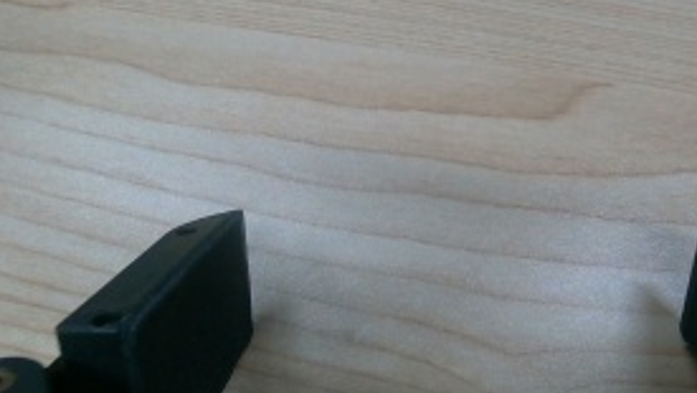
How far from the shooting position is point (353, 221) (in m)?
0.113

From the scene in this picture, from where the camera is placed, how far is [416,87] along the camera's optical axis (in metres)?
0.129

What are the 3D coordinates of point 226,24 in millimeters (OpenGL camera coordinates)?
(-30, 43, -145)

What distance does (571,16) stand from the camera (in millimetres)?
136

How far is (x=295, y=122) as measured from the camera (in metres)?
0.128

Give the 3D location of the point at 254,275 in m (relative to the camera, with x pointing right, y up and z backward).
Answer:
(-0.018, -0.015, -0.110)

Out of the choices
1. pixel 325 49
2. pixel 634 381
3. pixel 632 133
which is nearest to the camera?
pixel 634 381

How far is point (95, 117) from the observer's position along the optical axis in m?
0.134

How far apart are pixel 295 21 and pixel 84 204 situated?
0.066 m

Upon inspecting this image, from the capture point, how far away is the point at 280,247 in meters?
0.112

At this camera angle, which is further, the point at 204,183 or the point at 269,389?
the point at 204,183

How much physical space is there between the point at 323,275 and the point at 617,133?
7.2 centimetres

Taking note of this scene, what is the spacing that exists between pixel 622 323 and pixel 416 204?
4.6 centimetres

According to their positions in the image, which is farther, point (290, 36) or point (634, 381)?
point (290, 36)

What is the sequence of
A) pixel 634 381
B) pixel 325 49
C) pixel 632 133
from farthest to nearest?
pixel 325 49, pixel 632 133, pixel 634 381

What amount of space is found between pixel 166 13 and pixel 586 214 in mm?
115

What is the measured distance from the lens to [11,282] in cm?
11.5

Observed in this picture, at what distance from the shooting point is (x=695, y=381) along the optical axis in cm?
9.0

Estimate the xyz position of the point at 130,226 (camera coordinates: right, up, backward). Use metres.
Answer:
(-0.044, -0.006, -0.118)

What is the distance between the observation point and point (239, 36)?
0.469 feet

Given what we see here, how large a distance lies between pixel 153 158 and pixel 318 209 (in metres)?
0.039

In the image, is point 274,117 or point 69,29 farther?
point 69,29

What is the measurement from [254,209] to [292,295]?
0.021m
